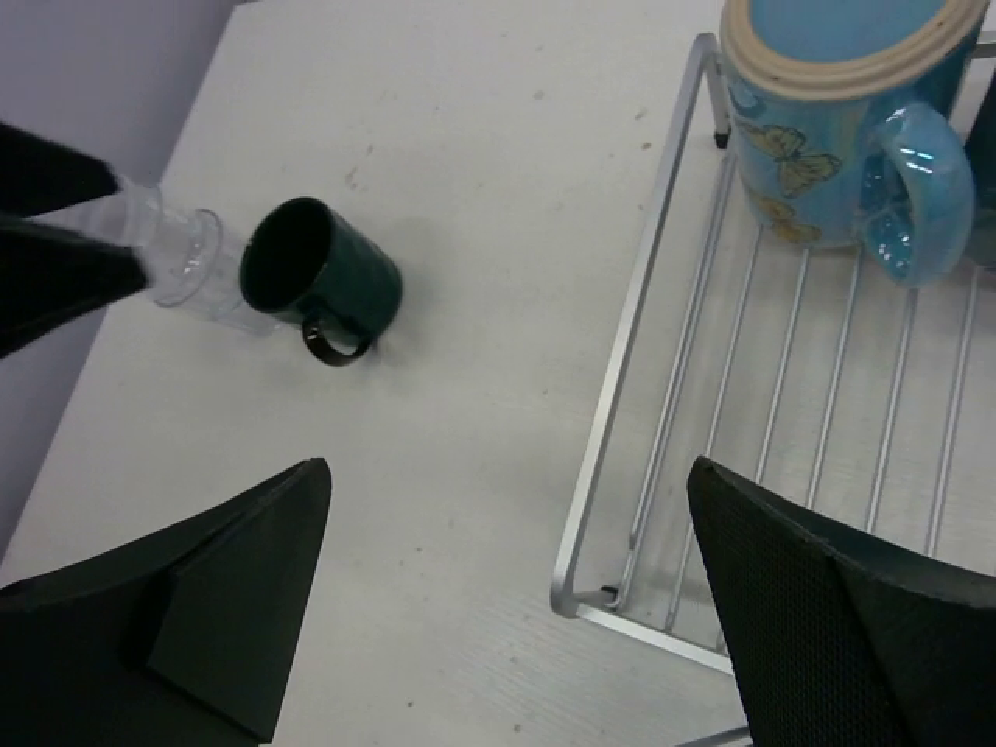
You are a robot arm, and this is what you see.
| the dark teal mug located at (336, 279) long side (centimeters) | 11.6 |
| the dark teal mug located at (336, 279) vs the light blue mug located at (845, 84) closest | light blue mug |
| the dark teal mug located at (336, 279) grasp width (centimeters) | 7.9 |
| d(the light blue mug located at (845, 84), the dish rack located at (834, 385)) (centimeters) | 16.6 |
